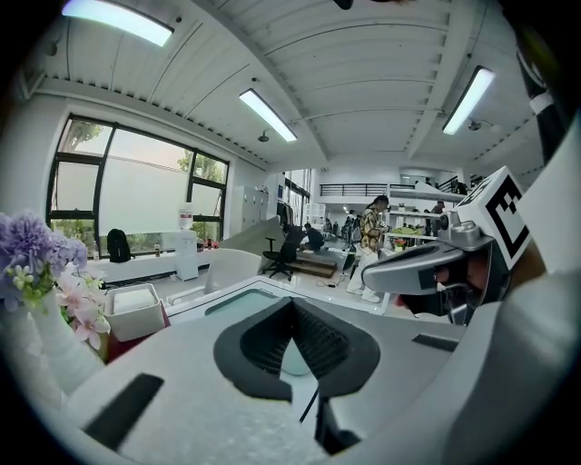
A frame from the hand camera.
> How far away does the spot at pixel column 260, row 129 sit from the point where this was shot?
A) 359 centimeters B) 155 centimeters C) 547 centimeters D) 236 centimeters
D
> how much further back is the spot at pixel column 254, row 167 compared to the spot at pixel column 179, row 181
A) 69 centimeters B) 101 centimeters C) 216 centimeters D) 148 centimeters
D
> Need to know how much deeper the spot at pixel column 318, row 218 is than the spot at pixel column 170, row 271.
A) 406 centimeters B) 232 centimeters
A
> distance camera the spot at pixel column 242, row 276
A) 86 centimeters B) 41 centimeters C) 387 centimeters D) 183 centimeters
A
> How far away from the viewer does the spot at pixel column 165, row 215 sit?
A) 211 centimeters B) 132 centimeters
A
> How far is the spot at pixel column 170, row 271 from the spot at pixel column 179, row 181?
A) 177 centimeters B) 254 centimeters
A
